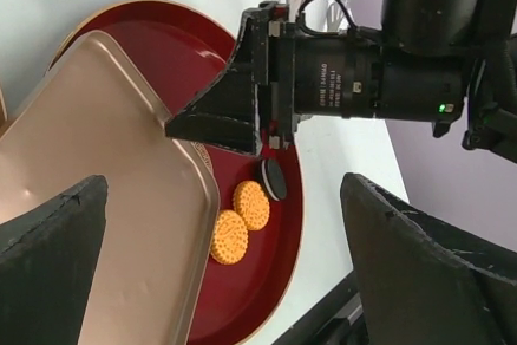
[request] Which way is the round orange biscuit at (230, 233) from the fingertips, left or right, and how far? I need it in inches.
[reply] Close to 0.2 inches to the right.
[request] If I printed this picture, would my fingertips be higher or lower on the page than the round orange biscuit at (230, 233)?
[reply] In the picture, the fingertips appear higher than the round orange biscuit at (230, 233).
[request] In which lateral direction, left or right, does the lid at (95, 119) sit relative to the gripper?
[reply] Going by the photo, left.
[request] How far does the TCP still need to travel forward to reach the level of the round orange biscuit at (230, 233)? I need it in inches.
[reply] Close to 4.4 inches.
